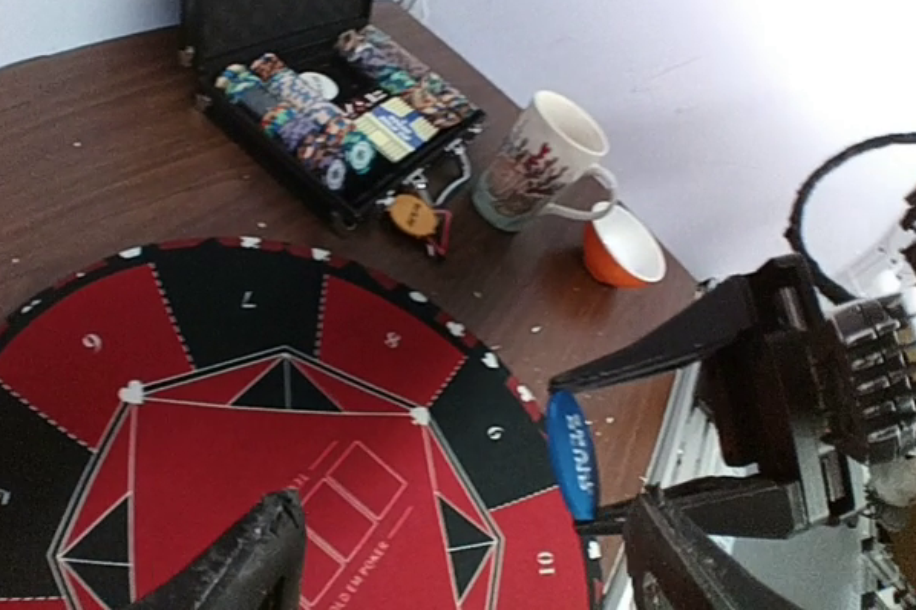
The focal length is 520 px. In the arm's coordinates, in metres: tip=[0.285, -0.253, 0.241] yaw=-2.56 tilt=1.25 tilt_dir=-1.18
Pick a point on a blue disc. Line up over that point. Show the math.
Blue disc: at (570, 437)
Spot straight below the gripper: (271, 590)
Error right in the picture ≈ 0.059 m
Error up in the picture ≈ 0.045 m
Picture right, in the arm's axes = (cos(yaw), sin(yaw)) = (cos(-2.56), sin(-2.56)) = (-0.836, -0.549)
Picture up, in the arm's axes = (-sin(yaw), cos(yaw)) = (0.549, -0.836)
Move = error right × picture right + error up × picture up = 0.059 × (-0.836, -0.549) + 0.045 × (0.549, -0.836) = (-0.025, -0.070) m
Goal = tip + move = (0.285, -0.253) + (-0.025, -0.070) = (0.260, -0.323) m
Distance to move = √((-0.025)² + (-0.070)²) = 0.074 m
Lined up to begin with (within 0.02 m)? 0.074 ≥ 0.02, so no
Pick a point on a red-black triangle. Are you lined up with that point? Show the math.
Red-black triangle: at (284, 388)
Spot straight below the gripper: (271, 590)
Error right in the picture ≈ -0.015 m (measured parallel to the ground, though from here the point appears right of the landing spot)
Error up in the picture ≈ 0.133 m
Picture right, in the arm's axes = (cos(yaw), sin(yaw)) = (cos(-2.56), sin(-2.56)) = (-0.836, -0.549)
Picture up, in the arm's axes = (-sin(yaw), cos(yaw)) = (0.549, -0.836)
Move = error right × picture right + error up × picture up = -0.015 × (-0.836, -0.549) + 0.133 × (0.549, -0.836) = (0.086, -0.103) m
Goal = tip + move = (0.285, -0.253) + (0.086, -0.103) = (0.371, -0.356) m
Distance to move = √(0.086² + (-0.103)²) = 0.134 m
Lined up (within 0.02 m)? 0.134 ≥ 0.02, so no
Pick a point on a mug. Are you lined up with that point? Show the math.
Mug: at (556, 146)
Spot straight below the gripper: (271, 590)
Error right in the picture ≈ 0.153 m
Error up in the picture ≈ 0.379 m
Picture right, in the arm's axes = (cos(yaw), sin(yaw)) = (cos(-2.56), sin(-2.56)) = (-0.836, -0.549)
Picture up, in the arm's axes = (-sin(yaw), cos(yaw)) = (0.549, -0.836)
Move = error right × picture right + error up × picture up = 0.153 × (-0.836, -0.549) + 0.379 × (0.549, -0.836) = (0.080, -0.401) m
Goal = tip + move = (0.285, -0.253) + (0.080, -0.401) = (0.365, -0.654) m
Distance to move = √(0.080² + (-0.401)²) = 0.409 m
Lined up (within 0.02 m)? 0.409 ≥ 0.02, so no
